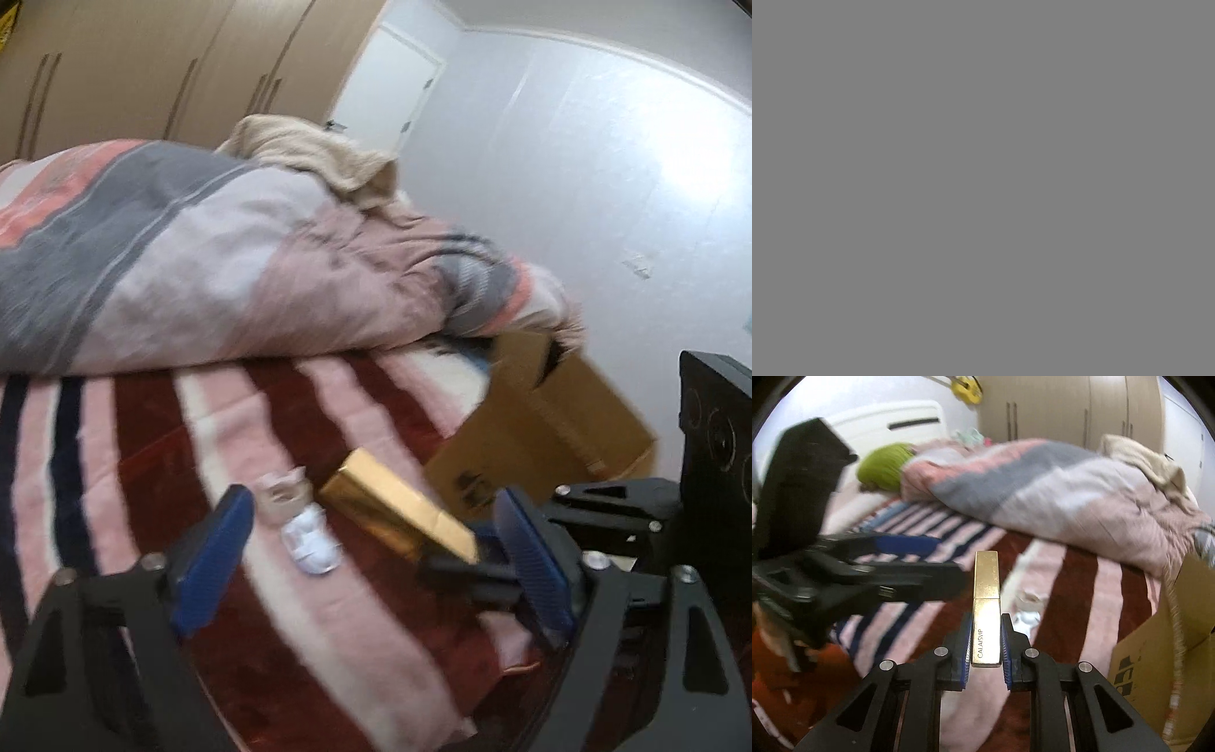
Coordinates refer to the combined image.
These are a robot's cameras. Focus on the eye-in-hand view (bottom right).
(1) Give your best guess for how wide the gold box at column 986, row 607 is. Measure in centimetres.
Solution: 1.8cm
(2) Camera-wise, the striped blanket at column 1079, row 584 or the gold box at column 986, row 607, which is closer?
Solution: the gold box
